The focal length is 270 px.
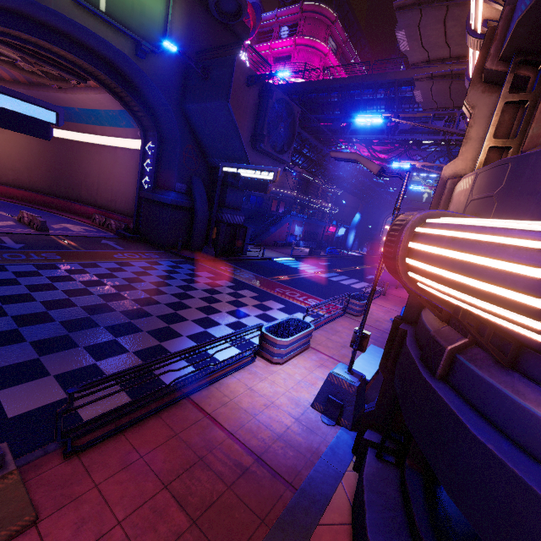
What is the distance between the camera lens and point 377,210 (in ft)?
185

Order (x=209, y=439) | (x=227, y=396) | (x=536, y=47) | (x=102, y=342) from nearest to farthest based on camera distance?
(x=536, y=47), (x=209, y=439), (x=227, y=396), (x=102, y=342)

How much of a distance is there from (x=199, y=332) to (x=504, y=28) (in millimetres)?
9922

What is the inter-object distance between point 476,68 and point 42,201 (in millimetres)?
38983

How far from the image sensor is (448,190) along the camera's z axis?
409cm

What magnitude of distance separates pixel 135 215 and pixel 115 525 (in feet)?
80.6

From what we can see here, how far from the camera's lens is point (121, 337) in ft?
27.3

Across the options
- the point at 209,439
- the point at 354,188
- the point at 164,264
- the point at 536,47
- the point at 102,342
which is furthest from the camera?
the point at 354,188

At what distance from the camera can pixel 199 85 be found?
18.8 metres

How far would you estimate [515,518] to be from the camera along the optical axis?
6.23 feet

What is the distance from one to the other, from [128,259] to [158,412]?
13.5 meters

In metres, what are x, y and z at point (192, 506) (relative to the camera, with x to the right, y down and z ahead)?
(-1.16, 3.51, 4.02)

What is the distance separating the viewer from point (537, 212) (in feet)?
6.93

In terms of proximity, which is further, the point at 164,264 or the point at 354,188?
the point at 354,188

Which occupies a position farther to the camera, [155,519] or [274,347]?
[274,347]

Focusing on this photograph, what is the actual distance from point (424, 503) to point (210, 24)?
27613 mm

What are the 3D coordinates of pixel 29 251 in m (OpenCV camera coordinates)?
(-12.93, -1.02, 14.49)

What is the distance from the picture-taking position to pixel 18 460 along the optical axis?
4148 mm

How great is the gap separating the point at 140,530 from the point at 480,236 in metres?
5.21

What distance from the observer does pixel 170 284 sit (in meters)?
14.0

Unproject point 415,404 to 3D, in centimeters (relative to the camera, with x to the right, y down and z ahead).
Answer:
(166, 154, 310)

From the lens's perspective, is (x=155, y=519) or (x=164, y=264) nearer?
(x=155, y=519)

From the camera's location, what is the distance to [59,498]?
378 cm
